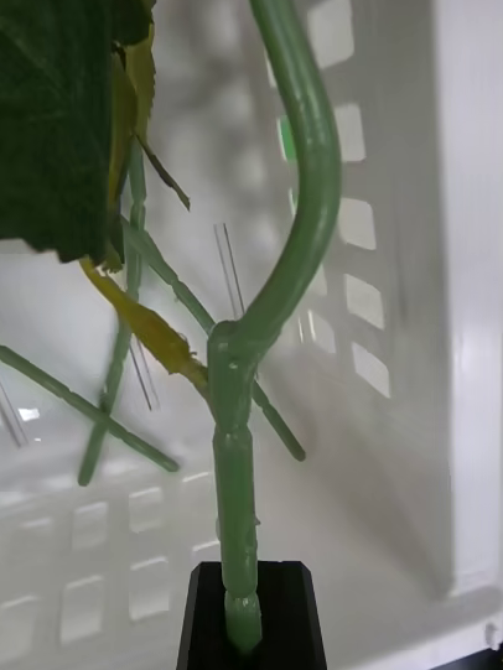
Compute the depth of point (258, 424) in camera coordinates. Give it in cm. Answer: 22.2 cm
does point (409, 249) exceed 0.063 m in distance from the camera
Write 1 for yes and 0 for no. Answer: 1
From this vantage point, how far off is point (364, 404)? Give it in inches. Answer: 7.0 in
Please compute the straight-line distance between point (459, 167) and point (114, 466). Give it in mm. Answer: 185 mm
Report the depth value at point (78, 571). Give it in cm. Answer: 19.7 cm
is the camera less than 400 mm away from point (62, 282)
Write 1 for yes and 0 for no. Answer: 1
